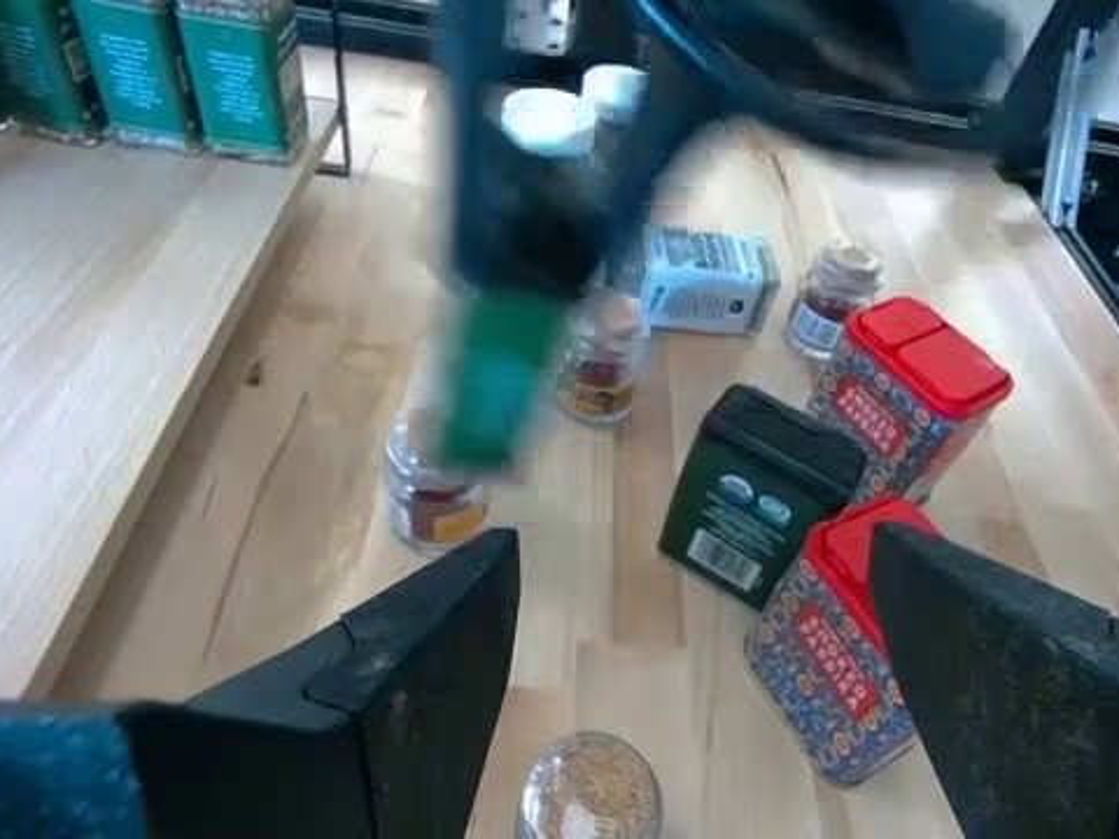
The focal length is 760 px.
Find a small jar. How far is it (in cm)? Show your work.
Position in the image: (842, 280)
Edge pixels: (804, 355), (861, 248)
Span in pixels = √((861 − 804)² + (355 − 248)²) = 121 px
True span ≈ 6.5 cm
Depth = focal length × true span / span in pixels = 760 × 6.5 / 121 = 40.8 cm
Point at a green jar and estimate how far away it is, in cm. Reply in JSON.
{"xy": [40, 59], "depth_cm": 34.5}
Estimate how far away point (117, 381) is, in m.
0.284
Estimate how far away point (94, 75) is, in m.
0.361
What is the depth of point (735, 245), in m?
0.416
